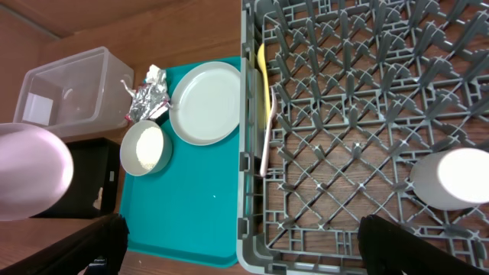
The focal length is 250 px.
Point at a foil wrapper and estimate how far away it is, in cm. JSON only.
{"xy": [150, 105], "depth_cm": 54.7}
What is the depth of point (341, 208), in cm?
38.3
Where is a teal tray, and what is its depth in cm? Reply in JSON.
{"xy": [179, 203], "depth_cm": 50.9}
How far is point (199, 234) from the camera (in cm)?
47.5
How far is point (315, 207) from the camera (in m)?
0.402
